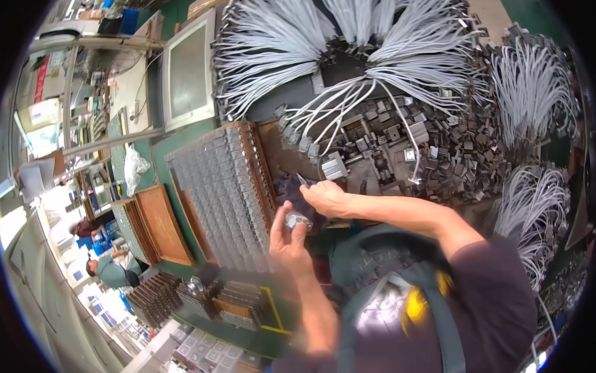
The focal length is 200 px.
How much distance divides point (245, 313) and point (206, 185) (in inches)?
70.06

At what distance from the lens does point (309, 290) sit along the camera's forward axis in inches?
14.19

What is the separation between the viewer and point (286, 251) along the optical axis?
1.144 feet

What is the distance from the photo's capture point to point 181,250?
3.107 feet

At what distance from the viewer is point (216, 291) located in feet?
6.43

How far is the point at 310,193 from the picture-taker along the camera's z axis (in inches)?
18.27

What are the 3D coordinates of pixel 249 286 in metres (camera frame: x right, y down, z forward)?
(-0.554, 1.155, 2.022)

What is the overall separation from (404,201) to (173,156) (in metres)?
0.74

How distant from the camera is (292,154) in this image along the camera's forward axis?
0.64m

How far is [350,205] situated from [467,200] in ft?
1.51

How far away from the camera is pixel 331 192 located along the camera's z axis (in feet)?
1.44

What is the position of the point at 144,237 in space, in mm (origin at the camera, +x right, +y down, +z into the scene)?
(-1085, 368, 1048)

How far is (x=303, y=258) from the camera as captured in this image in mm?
336

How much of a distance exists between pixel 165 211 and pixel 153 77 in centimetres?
79.2

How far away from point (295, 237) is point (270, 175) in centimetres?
37.2

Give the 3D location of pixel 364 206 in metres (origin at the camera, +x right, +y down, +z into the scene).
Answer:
(0.134, 0.041, 0.382)

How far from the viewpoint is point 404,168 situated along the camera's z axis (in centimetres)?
47.4

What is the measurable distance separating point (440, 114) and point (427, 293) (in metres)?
0.49
